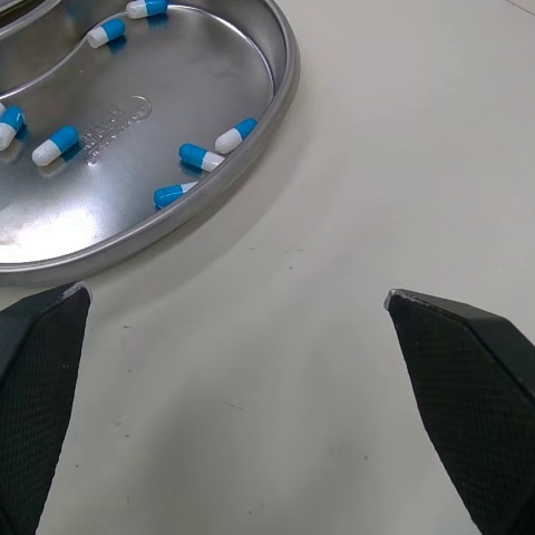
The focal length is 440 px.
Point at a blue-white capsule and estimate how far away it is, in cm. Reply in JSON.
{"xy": [112, 30], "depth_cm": 19.5}
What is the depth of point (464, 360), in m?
0.074
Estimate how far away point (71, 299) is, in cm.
9.0
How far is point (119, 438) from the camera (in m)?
0.128
